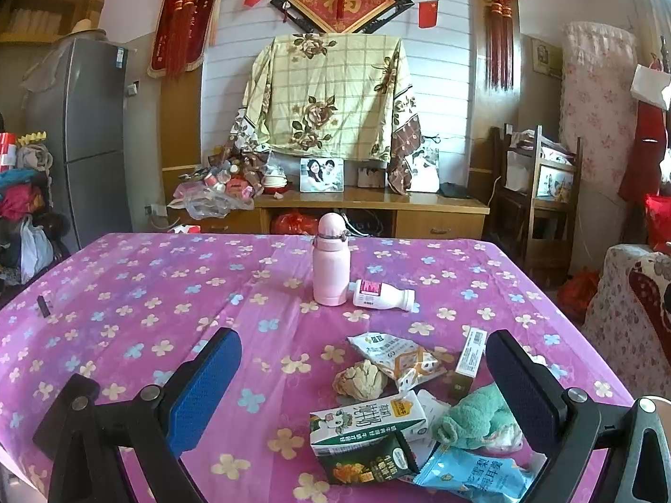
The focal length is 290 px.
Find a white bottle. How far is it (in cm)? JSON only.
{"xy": [371, 295], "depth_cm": 51.2}
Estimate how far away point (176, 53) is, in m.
1.27
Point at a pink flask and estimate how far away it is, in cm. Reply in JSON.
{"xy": [332, 245], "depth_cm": 49.6}
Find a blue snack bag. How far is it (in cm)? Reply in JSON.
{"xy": [492, 483], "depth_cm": 20.2}
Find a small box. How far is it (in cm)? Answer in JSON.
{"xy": [466, 370], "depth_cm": 32.5}
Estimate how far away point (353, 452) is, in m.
0.24
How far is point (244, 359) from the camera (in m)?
0.39
